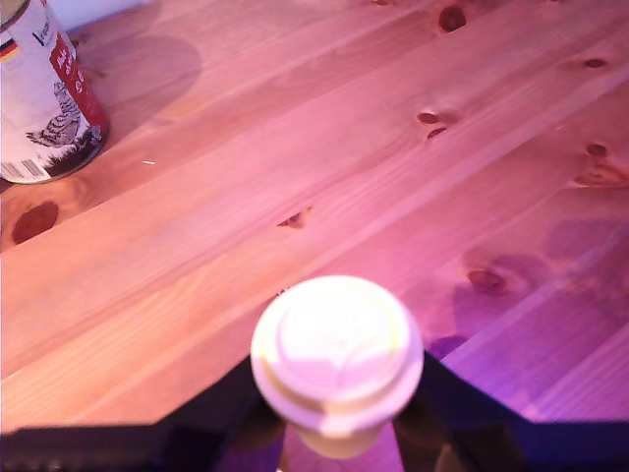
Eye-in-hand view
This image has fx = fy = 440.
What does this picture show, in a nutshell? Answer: A dark gripper is at a pale round-topped object above a wooden surface, with a labelled can off in the corner.
Along the viewing direction, how far away is the spot at pixel (109, 286)? (in cm) Tell me briefly. Answer: Close to 29.8 centimeters.
Tell me how far into the scene the point near (336, 359) sits, measured from the camera. (in cm) Tell me briefly. Answer: About 8.2 centimeters.
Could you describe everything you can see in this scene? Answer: A knotty wooden surface fills most of the view, lit in warm orange on the left and pink to purple on the right. A can with a white and red label stands in the upper left corner. At the bottom, a blurry, pale, round-topped object sits between the dark fingers of a gripper.
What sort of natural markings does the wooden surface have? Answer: It has dark brown knots scattered among the lines of the wood grain.
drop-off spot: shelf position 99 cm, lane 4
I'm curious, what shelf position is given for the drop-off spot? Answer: 99 cm
